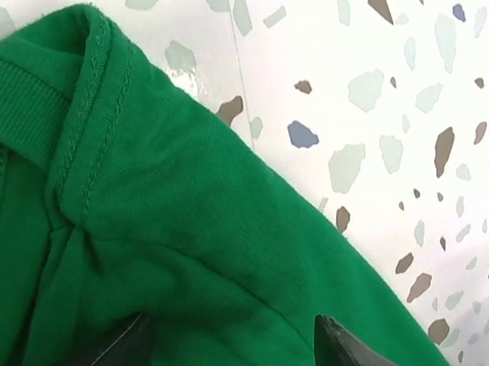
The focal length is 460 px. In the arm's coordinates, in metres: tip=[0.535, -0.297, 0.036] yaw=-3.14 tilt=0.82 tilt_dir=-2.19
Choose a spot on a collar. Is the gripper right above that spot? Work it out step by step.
Collar: at (15, 117)
Where the gripper would land: (217, 313)
Gap right in the image: about -0.058 m
Gap up in the image: about 0.063 m
Image right, in the arm's axes = (cos(yaw), sin(yaw)) = (cos(-3.14), sin(-3.14)) = (-1.000, -0.002)
Image up, in the arm's axes = (-sin(yaw), cos(yaw)) = (0.002, -1.000)
Move = gap right * image right + gap up * image up = -0.058 * (-1.000, -0.002) + 0.063 * (0.002, -1.000) = (0.058, -0.063) m
Goal = tip + move = (0.535, -0.297) + (0.058, -0.063) = (0.593, -0.360) m
Distance to move = sqrt(0.058^2 + (-0.063)^2) = 0.086 m
Lined up (within 0.02 m)? 0.086 >= 0.02, so no
